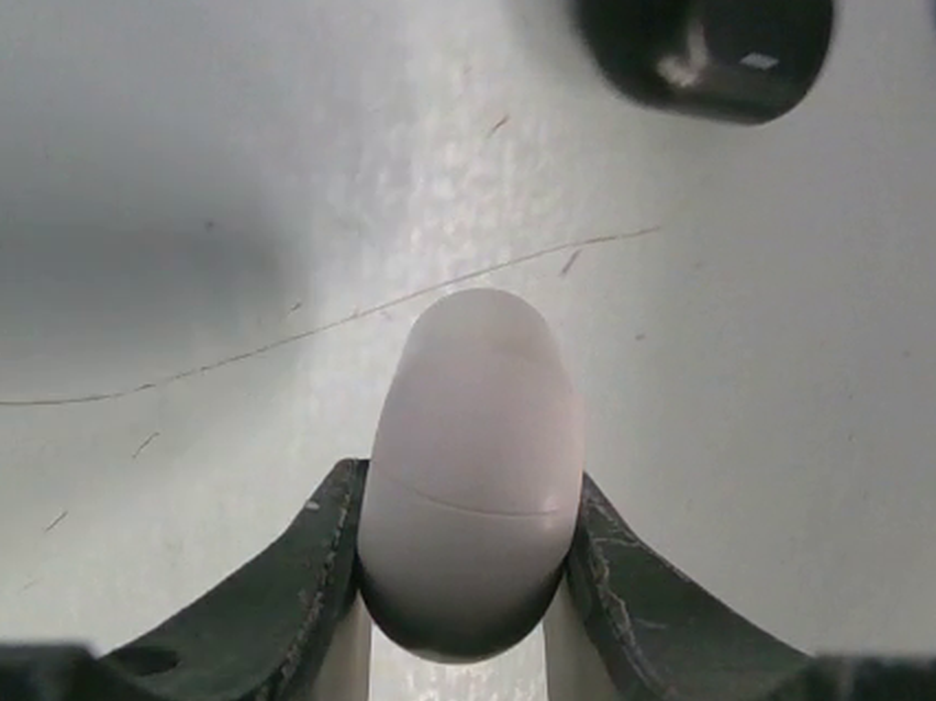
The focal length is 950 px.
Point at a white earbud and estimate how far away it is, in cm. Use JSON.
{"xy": [475, 458], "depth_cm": 10.1}
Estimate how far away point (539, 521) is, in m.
0.10
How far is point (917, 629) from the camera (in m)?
0.47
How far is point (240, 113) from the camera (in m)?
0.14
